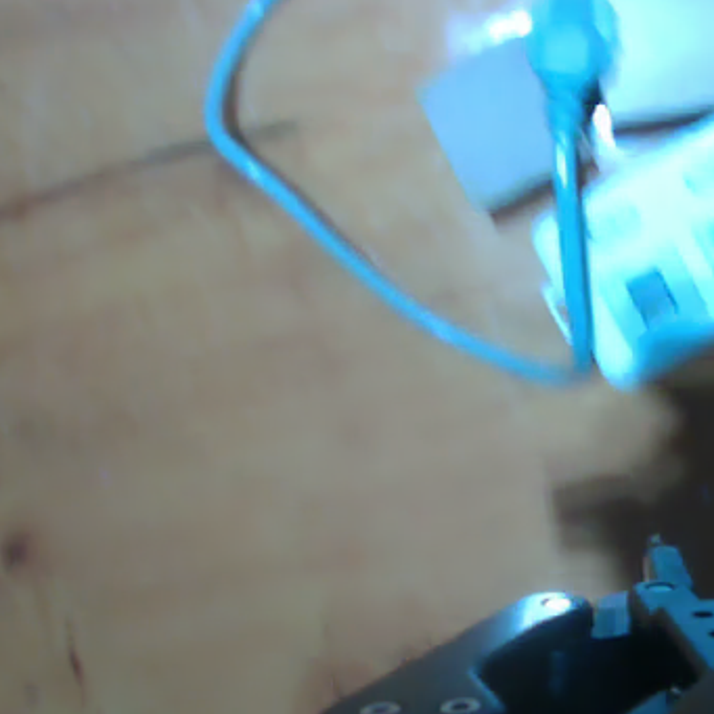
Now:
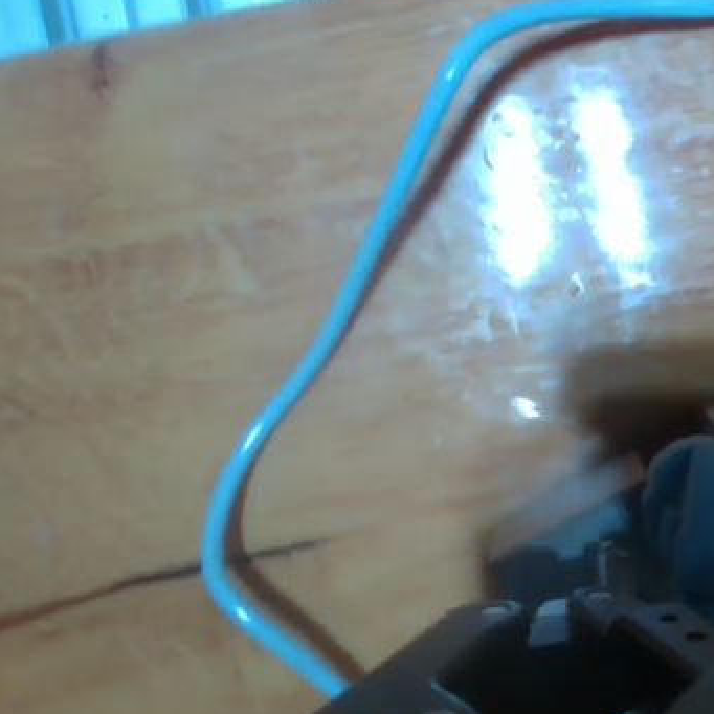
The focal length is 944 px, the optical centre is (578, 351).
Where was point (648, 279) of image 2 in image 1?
out of view
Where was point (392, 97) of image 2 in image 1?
out of view
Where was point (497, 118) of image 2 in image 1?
out of view
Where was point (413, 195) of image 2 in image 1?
out of view
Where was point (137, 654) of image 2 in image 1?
[161, 214]
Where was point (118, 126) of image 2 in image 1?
out of view
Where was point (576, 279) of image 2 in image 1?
out of view
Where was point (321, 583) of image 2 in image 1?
[301, 158]
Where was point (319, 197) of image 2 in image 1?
out of view
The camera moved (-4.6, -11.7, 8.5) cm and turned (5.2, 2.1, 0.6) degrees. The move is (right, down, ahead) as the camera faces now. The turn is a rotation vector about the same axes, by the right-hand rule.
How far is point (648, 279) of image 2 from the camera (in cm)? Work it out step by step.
In image 1: out of view, so can't triangulate
Estimated depth ≈ 29.8 cm
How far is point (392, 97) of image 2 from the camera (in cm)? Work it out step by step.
In image 1: out of view, so can't triangulate
Estimated depth ≈ 29.4 cm
